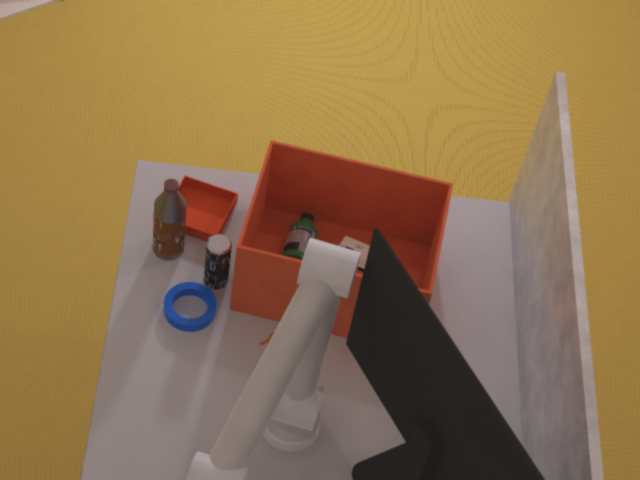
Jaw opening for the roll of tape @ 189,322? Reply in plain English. Maybe 11 cm.
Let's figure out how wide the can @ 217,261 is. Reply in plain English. I'd say 5 cm.
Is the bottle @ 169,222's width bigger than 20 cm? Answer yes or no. no
